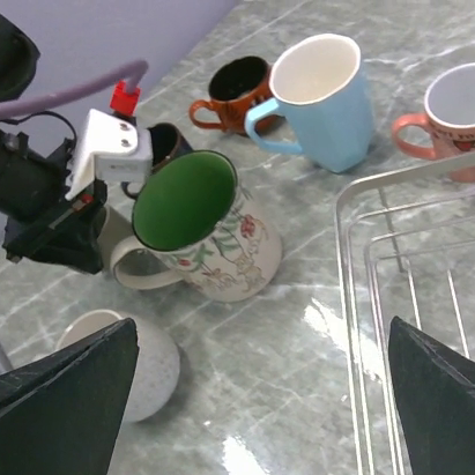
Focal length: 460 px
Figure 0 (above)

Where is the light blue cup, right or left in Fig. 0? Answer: Right
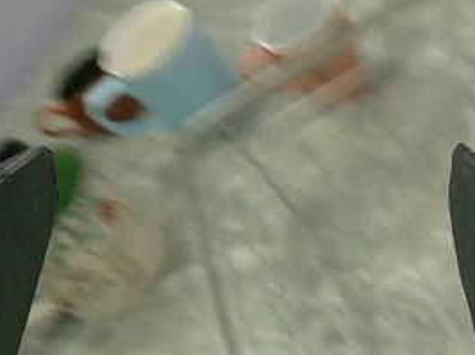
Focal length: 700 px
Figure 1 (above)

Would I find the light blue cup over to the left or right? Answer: Left
